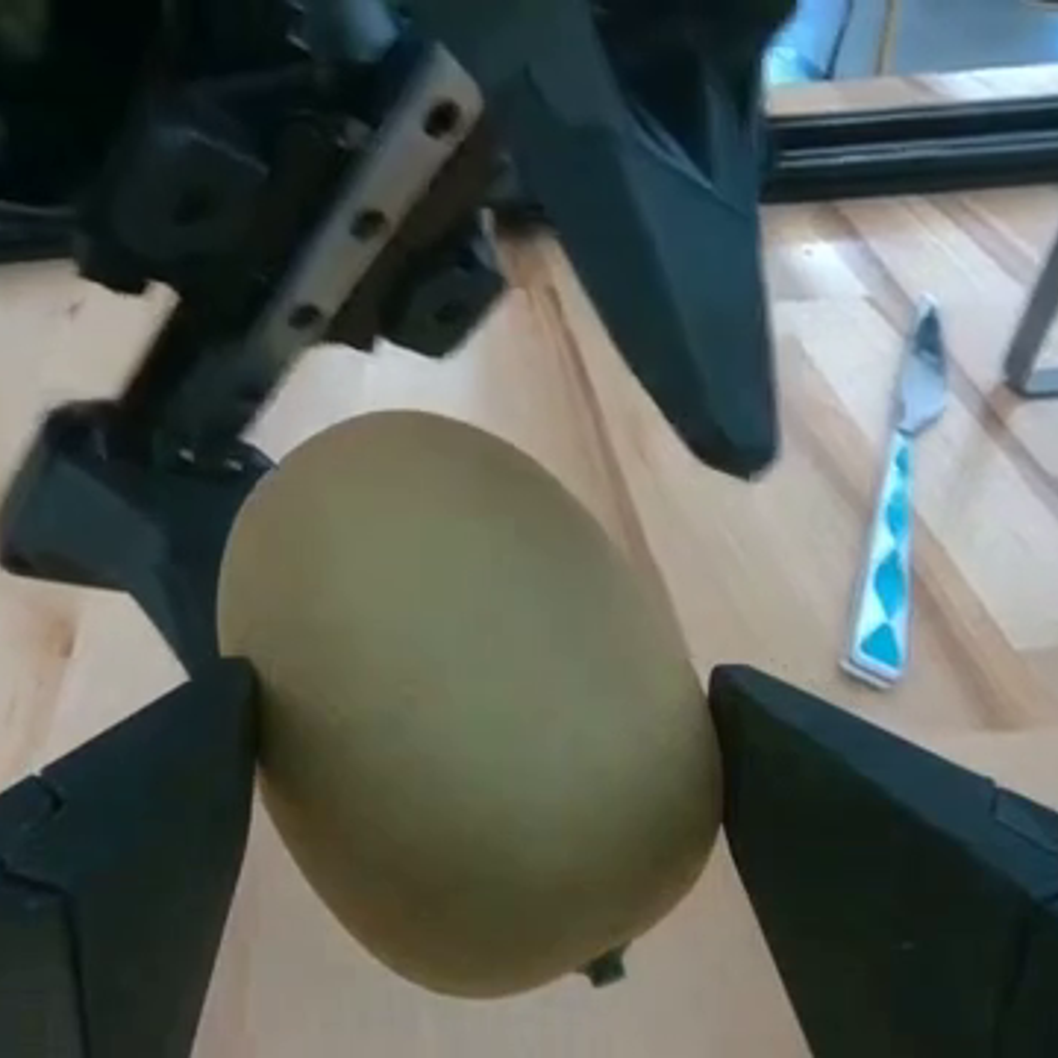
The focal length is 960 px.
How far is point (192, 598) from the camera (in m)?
0.152
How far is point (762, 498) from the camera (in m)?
0.327
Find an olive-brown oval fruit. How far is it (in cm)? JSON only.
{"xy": [495, 762], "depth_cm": 8.7}
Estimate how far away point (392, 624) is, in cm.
9.3
